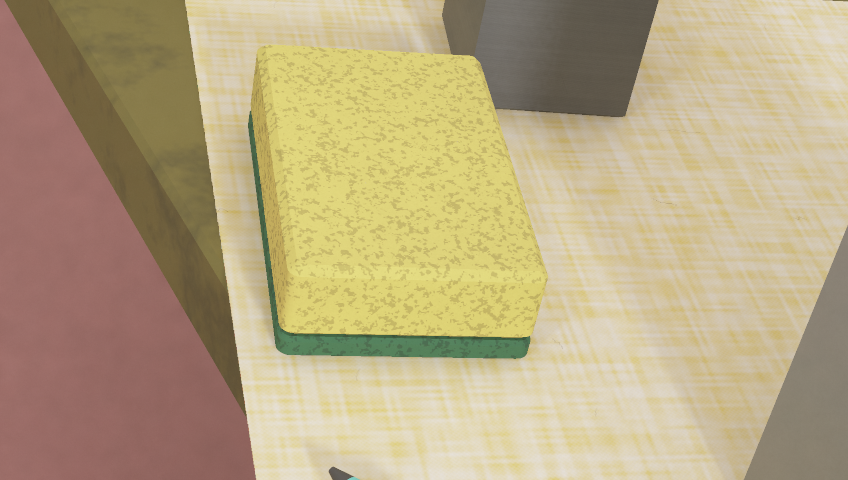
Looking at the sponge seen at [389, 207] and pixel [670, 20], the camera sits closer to the sponge seen at [389, 207].
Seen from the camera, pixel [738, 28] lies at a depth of 55.3 centimeters.
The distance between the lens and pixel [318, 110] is 43.0 centimeters.
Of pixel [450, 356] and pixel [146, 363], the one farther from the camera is pixel [146, 363].
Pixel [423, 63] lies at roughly 45.5 centimeters from the camera.
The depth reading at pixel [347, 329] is 39.4 centimeters.
